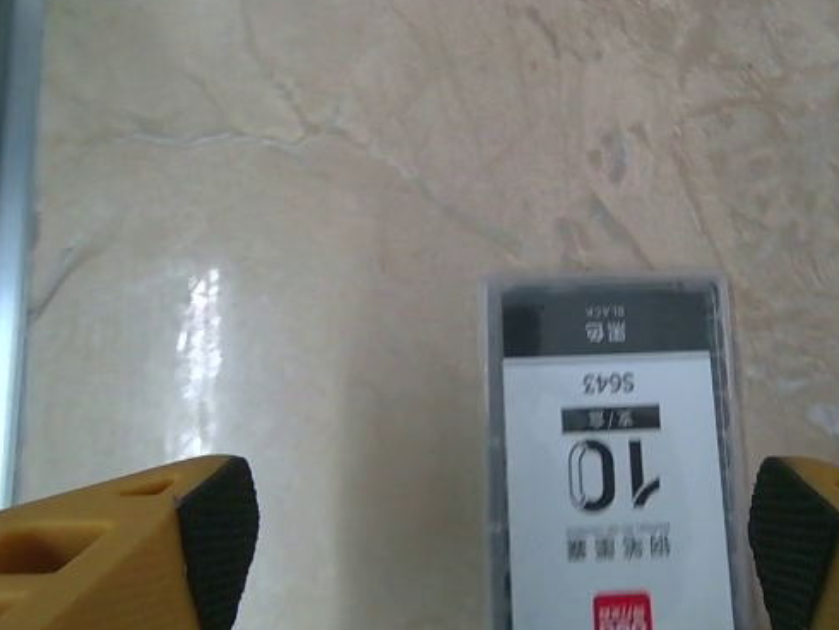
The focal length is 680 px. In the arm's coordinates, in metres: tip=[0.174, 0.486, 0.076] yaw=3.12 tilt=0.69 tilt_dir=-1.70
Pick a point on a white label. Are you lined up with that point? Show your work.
White label: at (615, 497)
Going straight down, the gripper lands at: (482, 451)
Offset right in the image ~ 0.030 m
Offset up in the image ~ -0.009 m
Image right, in the arm's axes = (cos(yaw), sin(yaw)) = (cos(3.12), sin(3.12)) = (-1.000, 0.022)
Image up, in the arm's axes = (-sin(yaw), cos(yaw)) = (-0.022, -1.000)
Move = offset right * image right + offset up * image up = 0.030 * (-1.000, 0.022) + (-0.009) * (-0.022, -1.000) = (-0.030, 0.010) m
Target = tip + move = (0.174, 0.486) + (-0.030, 0.010) = (0.144, 0.496) m
Distance to move = sqrt((-0.030)**2 + 0.010**2) = 0.032 m
Lined up (within 0.02 m)? 0.032 >= 0.02, so no
